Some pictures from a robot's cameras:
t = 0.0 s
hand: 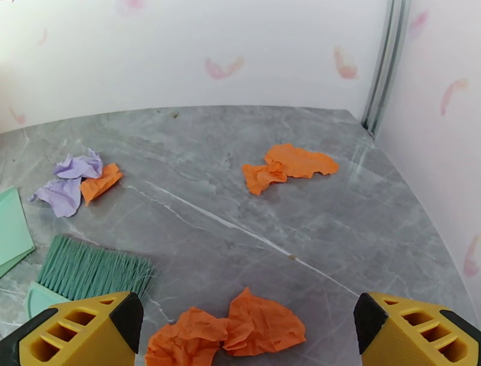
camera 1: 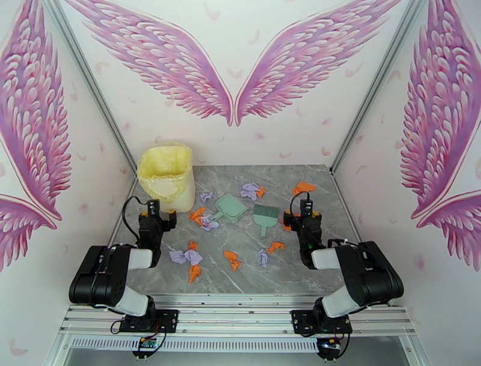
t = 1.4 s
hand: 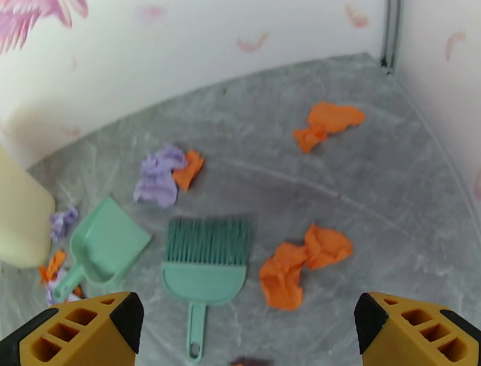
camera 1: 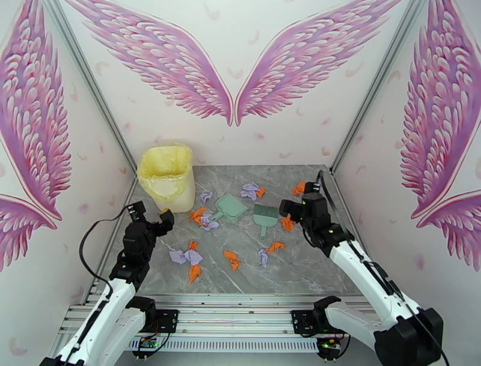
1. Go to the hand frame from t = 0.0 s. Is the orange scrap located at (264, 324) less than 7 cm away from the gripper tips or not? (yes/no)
No.
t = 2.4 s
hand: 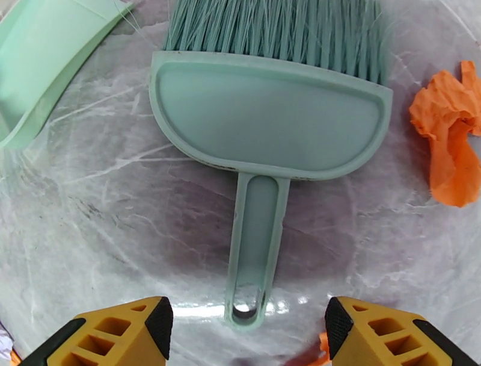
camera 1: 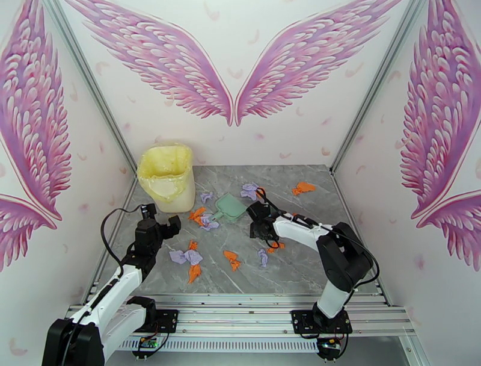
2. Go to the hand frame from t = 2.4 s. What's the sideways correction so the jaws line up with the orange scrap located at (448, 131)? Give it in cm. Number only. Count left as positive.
-11.8
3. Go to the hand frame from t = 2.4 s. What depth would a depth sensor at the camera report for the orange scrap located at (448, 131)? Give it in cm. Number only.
11.0
